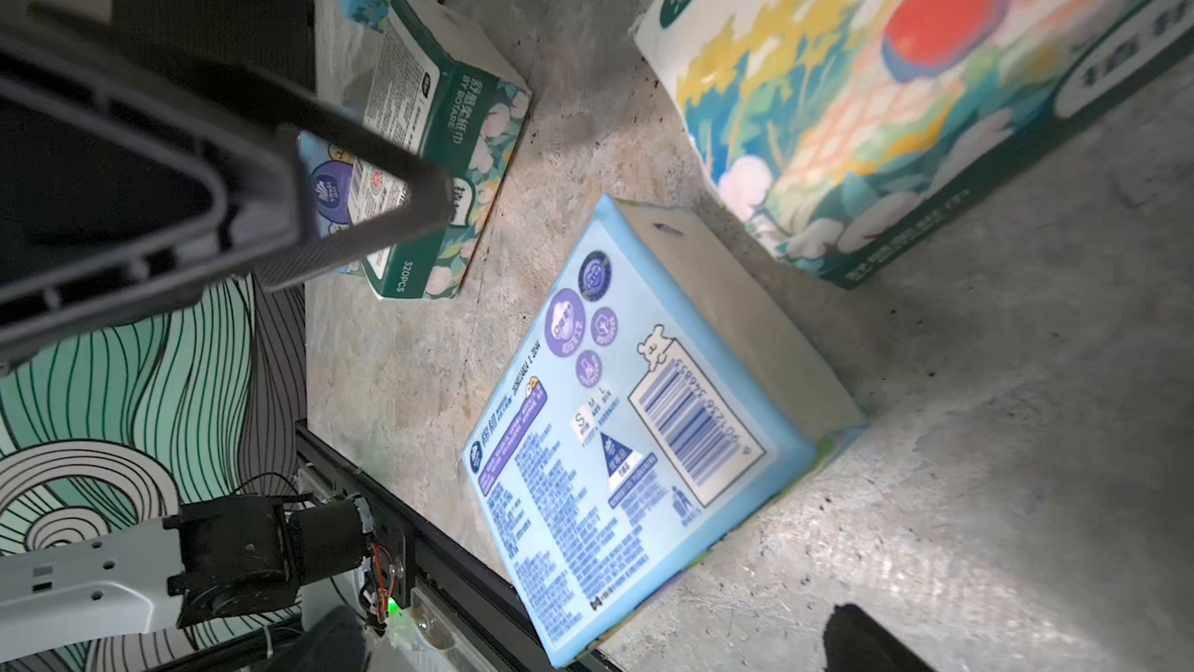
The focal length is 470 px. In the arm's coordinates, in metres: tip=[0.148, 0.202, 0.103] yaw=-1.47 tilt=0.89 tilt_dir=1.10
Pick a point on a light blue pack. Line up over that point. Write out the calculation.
Light blue pack: at (625, 423)
Going straight down, the gripper lands at: (793, 514)
Offset right in the picture ≈ -0.026 m
Offset up in the picture ≈ 0.033 m
Picture right, in the arm's axes = (cos(yaw), sin(yaw)) = (cos(-1.47), sin(-1.47)) = (0.101, -0.995)
Picture up, in the arm's axes = (-sin(yaw), cos(yaw)) = (0.995, 0.101)
Move = offset right × picture right + offset up × picture up = -0.026 × (0.101, -0.995) + 0.033 × (0.995, 0.101) = (0.030, 0.029) m
Target = tip + move = (0.148, 0.202) + (0.030, 0.029) = (0.178, 0.231) m
Length of the move = √(0.030² + 0.029²) = 0.042 m
Already lined up (within 0.02 m)? 0.042 ≥ 0.02, so no
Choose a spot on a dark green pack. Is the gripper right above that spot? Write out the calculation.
Dark green pack: at (454, 143)
Going straight down, the gripper lands at: (793, 514)
Offset right in the picture ≈ -0.159 m
Offset up in the picture ≈ 0.154 m
Picture right, in the arm's axes = (cos(yaw), sin(yaw)) = (cos(-1.47), sin(-1.47)) = (0.101, -0.995)
Picture up, in the arm's axes = (-sin(yaw), cos(yaw)) = (0.995, 0.101)
Move = offset right × picture right + offset up × picture up = -0.159 × (0.101, -0.995) + 0.154 × (0.995, 0.101) = (0.137, 0.174) m
Target = tip + move = (0.148, 0.202) + (0.137, 0.174) = (0.285, 0.376) m
Length of the move = √(0.137² + 0.174²) = 0.221 m
Lined up (within 0.02 m)? 0.221 ≥ 0.02, so no
